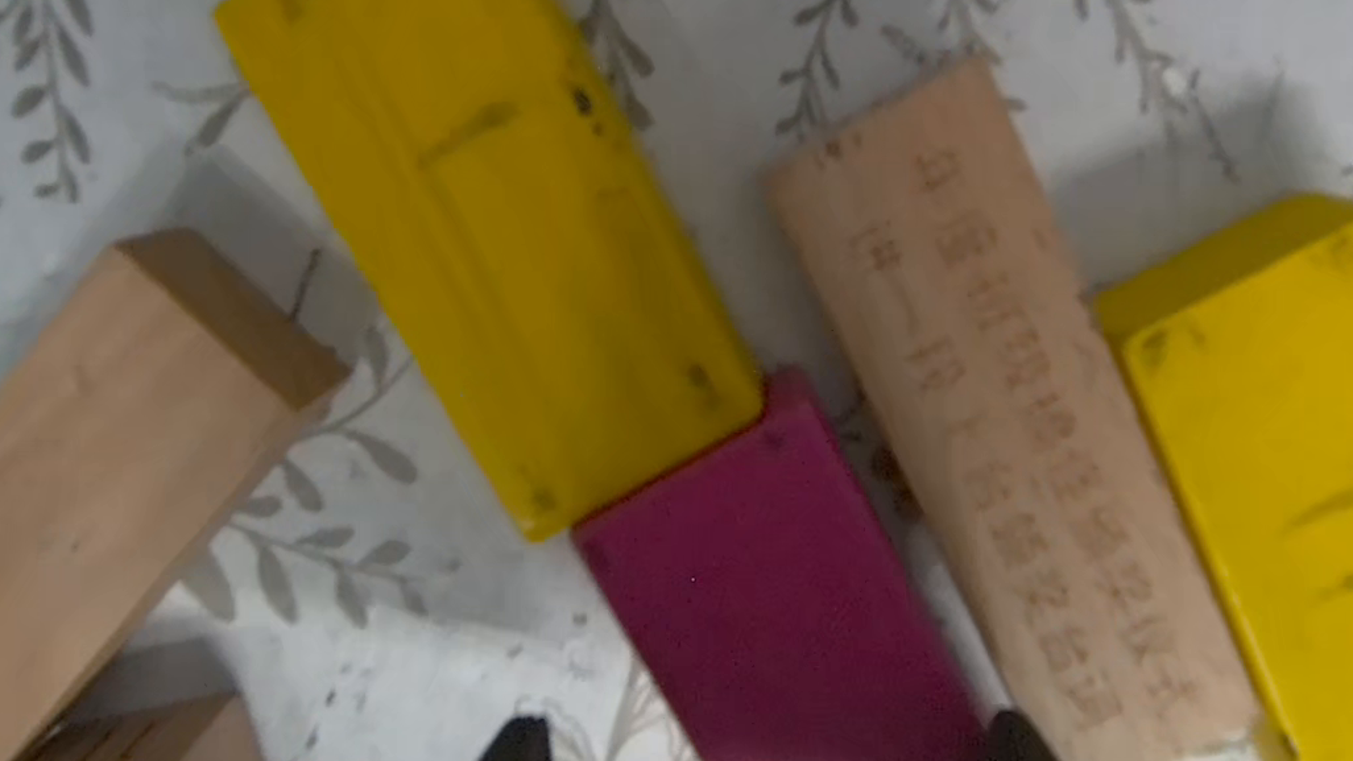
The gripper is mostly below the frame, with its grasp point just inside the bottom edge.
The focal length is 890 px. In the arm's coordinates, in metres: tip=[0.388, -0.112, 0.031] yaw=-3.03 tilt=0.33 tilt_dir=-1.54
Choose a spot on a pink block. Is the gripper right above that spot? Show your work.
Pink block: at (751, 575)
Where the gripper would land: (755, 747)
Offset right in the image ≈ -0.001 m
Offset up in the image ≈ 0.018 m
Image right, in the arm's axes = (cos(yaw), sin(yaw)) = (cos(-3.03), sin(-3.03)) = (-0.994, -0.111)
Image up, in the arm's axes = (-sin(yaw), cos(yaw)) = (0.111, -0.994)
Move = offset right * image right + offset up * image up = -0.001 * (-0.994, -0.111) + 0.018 * (0.111, -0.994) = (0.003, -0.018) m
New position = tip + move = (0.388, -0.112) + (0.003, -0.018) = (0.391, -0.130) m
Length of the move = sqrt(0.003^2 + (-0.018)^2) = 0.018 m
Lined up (within 0.02 m)? 0.018 < 0.02, so yes
